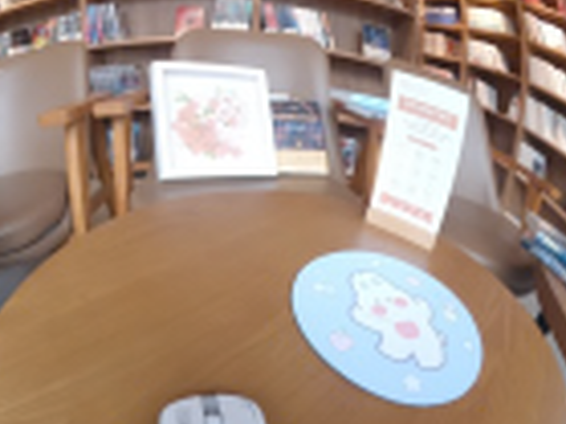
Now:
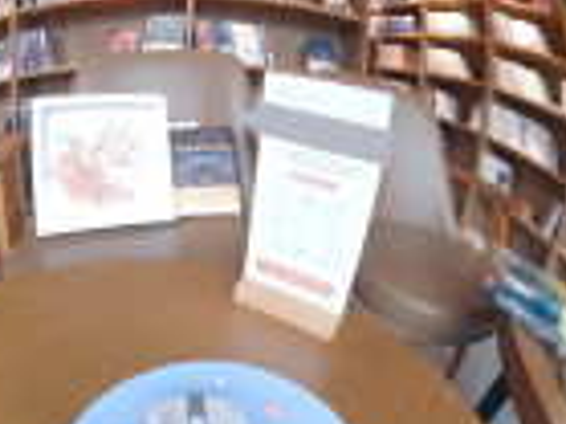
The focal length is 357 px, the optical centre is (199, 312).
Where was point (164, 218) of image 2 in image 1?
[268, 173]
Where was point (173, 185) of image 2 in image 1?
[274, 146]
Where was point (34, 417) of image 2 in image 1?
[258, 276]
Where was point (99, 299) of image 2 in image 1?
[269, 212]
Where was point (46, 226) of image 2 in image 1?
[168, 171]
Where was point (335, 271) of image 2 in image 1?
[434, 202]
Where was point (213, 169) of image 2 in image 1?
[305, 135]
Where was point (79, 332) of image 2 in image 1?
[265, 230]
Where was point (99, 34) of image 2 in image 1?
[166, 11]
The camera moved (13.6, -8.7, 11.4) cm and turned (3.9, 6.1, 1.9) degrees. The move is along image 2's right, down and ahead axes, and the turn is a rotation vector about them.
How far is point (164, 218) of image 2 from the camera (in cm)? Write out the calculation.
In image 1: (268, 173)
Lens distortion: too large to triangulate
Depth by eye: about 71.0 cm
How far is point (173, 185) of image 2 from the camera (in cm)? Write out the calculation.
In image 1: (274, 146)
Lens distortion: too large to triangulate
Depth by eye: about 72.5 cm
